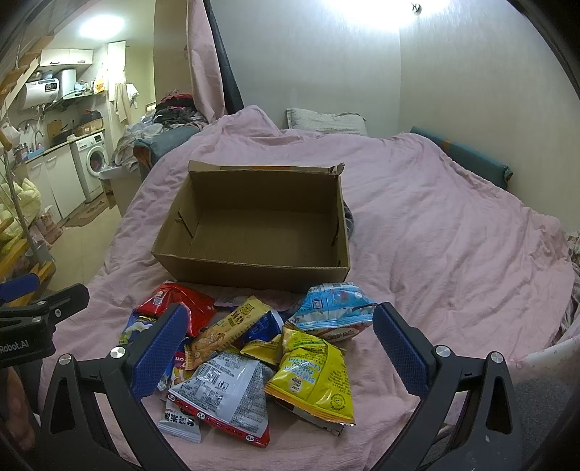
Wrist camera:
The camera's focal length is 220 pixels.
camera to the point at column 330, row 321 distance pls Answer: 0.234 m.
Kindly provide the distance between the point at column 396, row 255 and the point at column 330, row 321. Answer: I'd say 0.238 m.
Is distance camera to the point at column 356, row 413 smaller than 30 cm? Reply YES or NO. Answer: YES
